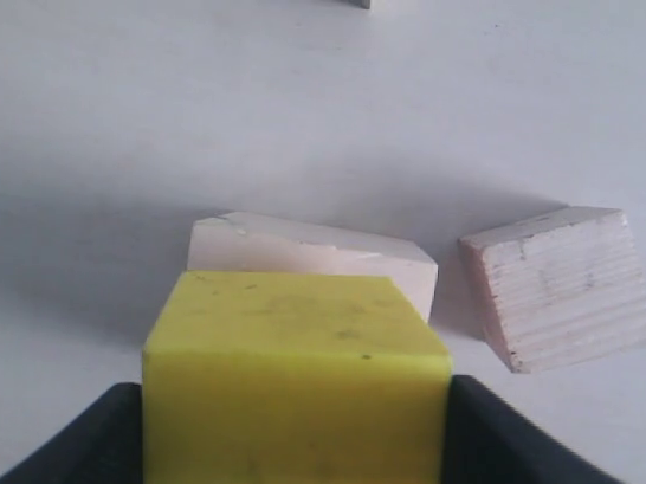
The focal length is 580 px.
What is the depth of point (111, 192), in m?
0.275
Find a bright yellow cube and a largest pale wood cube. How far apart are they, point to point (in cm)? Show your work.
Bright yellow cube: at (295, 355), depth ≈ 10.5 cm
Largest pale wood cube: at (312, 263), depth ≈ 18.7 cm
Gap in the image plane ≈ 1.8 cm
Depth gap = 18.7 - 10.5 = 8.2 cm
Straight-line distance = sqrt(gap in the image plane^2 + depth gap^2) = sqrt(1.8^2 + 8.2^2) = 8.4 cm
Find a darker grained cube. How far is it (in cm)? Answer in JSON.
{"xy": [559, 288], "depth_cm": 20.8}
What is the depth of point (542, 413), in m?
0.264
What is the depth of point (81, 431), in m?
0.094
